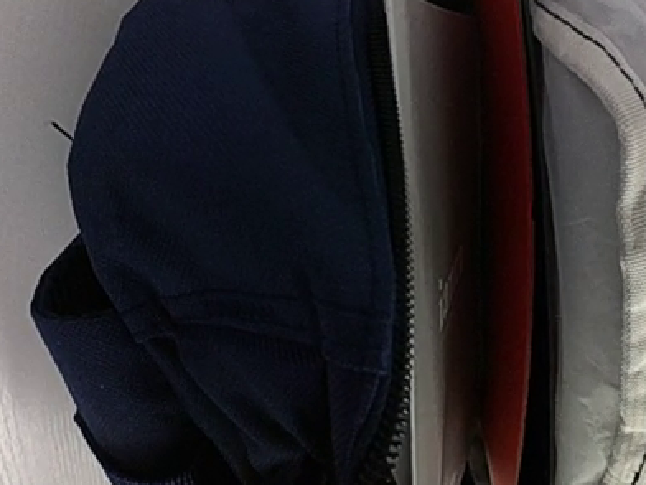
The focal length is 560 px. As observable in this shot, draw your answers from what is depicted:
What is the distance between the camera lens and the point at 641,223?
0.354 ft

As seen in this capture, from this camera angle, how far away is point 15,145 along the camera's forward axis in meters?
0.220

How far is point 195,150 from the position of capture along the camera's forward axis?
0.106 meters

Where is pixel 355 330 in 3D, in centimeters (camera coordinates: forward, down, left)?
(9.0, 1.4, -0.5)

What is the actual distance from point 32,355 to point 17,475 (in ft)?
0.208

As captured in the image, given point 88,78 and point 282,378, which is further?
point 88,78

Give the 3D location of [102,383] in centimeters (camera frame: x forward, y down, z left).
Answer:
(11.9, 3.3, 5.0)

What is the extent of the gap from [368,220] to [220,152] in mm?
32

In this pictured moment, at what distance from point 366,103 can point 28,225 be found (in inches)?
7.68

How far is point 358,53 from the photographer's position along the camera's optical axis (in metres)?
0.099

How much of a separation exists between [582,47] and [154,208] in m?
0.102

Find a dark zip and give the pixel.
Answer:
(407, 291)

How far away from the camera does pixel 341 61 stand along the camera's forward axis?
99mm

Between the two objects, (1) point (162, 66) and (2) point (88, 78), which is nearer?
(1) point (162, 66)

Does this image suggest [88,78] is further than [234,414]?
Yes

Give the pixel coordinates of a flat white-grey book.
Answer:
(429,223)

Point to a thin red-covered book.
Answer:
(505,208)

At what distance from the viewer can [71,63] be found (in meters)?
0.233

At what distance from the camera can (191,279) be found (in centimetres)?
10.5

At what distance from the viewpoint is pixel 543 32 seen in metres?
0.121
